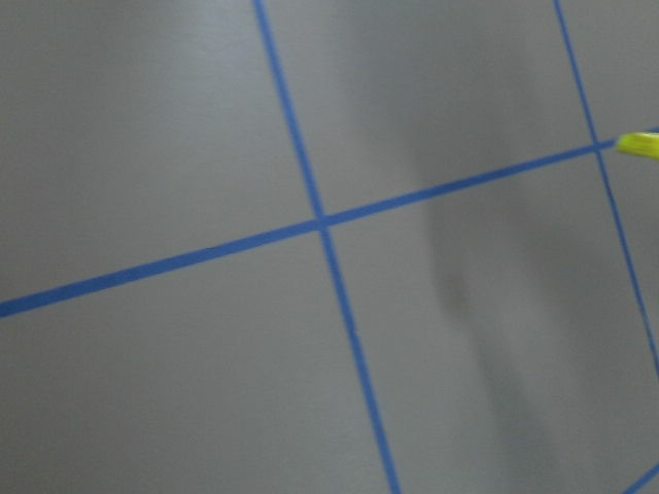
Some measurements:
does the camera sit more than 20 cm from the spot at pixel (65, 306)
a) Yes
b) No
a
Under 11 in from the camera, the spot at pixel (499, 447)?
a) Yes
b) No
b
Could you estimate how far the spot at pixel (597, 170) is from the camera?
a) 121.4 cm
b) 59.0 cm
b
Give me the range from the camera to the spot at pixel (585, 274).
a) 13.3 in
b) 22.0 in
b
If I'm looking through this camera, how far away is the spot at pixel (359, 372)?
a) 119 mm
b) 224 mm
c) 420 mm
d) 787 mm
c
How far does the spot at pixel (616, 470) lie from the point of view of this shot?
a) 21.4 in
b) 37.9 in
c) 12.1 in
a
